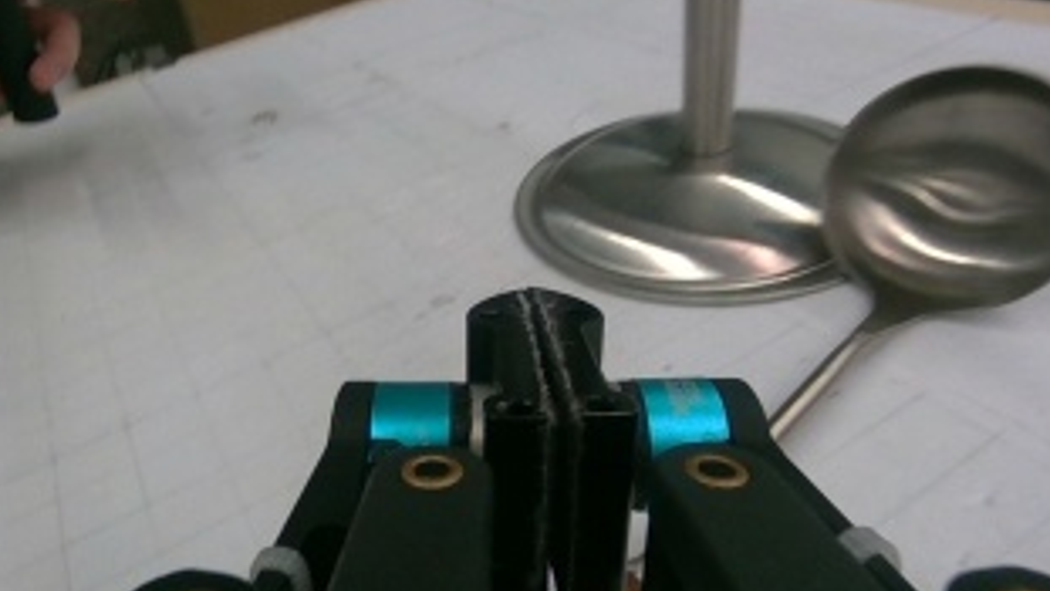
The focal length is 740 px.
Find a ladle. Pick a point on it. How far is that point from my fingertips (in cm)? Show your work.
Where the fingertips would meet: pixel (509, 369), depth ≈ 11.2 cm
Ladle: pixel (967, 173), depth ≈ 20.6 cm
Ahead = object depth − fingertip depth = 20.6 − 11.2 = 9.4 cm
Right of the fingertips ≈ 13.7 cm
Down from the fingertips ≈ -5.0 cm
Distance = √(ahead² + right² + down²) = √(9.4² + 13.7² + (-5.0)²) = 17.4 cm
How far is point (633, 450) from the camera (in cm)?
7.3
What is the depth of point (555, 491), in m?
0.076
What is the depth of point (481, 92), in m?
0.412
